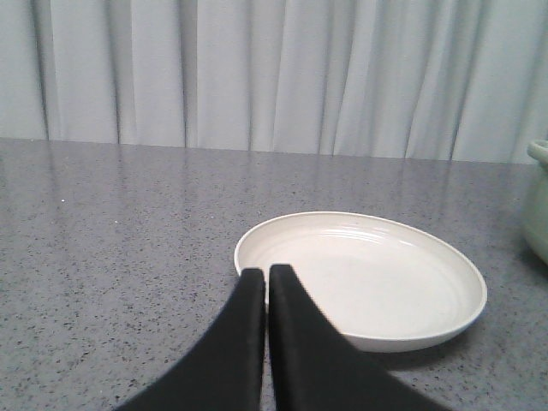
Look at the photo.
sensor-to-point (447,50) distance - 0.706 m
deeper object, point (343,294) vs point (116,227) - Point (116,227)
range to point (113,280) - 0.359 m
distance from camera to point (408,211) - 0.532 m
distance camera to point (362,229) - 0.429 m
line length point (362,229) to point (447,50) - 0.436 m
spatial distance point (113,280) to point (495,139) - 0.696 m
